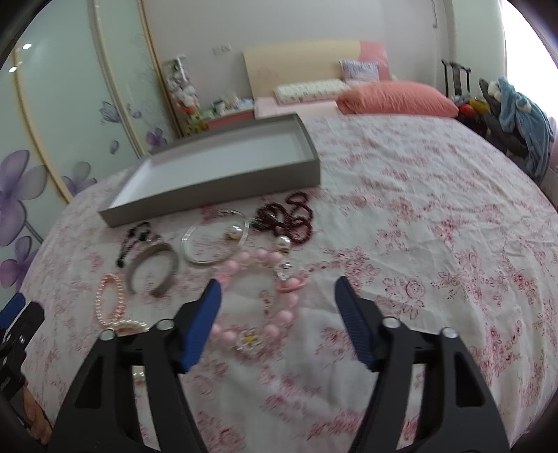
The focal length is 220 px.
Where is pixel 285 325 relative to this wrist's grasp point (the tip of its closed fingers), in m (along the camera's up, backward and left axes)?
(-0.031, -0.006, -0.004)

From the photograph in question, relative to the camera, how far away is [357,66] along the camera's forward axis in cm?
156.5

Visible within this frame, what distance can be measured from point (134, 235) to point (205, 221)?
11.3 cm

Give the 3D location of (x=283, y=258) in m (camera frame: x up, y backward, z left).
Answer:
(-0.027, -0.176, -0.004)

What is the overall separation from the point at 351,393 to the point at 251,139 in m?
0.394

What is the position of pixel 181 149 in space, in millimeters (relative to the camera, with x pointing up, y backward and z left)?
(158, -391, 200)

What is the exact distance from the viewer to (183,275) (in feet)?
0.600

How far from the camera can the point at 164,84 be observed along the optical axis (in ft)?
5.311

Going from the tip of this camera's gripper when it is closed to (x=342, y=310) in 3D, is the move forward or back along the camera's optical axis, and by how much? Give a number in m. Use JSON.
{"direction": "back", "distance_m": 0.026}

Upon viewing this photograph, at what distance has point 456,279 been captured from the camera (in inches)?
4.97

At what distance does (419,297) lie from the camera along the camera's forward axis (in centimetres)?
12.8

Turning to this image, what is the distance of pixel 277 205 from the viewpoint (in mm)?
224

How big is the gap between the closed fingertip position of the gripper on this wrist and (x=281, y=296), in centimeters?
3.0

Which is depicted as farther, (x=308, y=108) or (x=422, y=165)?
(x=308, y=108)

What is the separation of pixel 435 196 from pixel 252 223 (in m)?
0.208

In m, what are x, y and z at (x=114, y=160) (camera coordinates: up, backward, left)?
(0.435, -1.072, 1.091)

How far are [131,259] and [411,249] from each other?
293 mm

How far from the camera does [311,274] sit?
0.163 m

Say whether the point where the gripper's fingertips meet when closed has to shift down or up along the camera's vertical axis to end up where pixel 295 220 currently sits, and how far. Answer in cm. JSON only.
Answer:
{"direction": "up", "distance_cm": 4.2}

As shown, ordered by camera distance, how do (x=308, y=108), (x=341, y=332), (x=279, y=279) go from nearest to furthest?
(x=341, y=332) < (x=279, y=279) < (x=308, y=108)

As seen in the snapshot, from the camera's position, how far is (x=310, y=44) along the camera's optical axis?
151.5 cm

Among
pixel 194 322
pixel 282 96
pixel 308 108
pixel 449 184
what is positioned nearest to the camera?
pixel 194 322

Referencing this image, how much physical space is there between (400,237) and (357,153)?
161mm

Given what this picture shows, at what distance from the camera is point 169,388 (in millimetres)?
43

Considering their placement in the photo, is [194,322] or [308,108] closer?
[194,322]

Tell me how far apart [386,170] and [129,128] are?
1691mm

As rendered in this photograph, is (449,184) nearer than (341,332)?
No
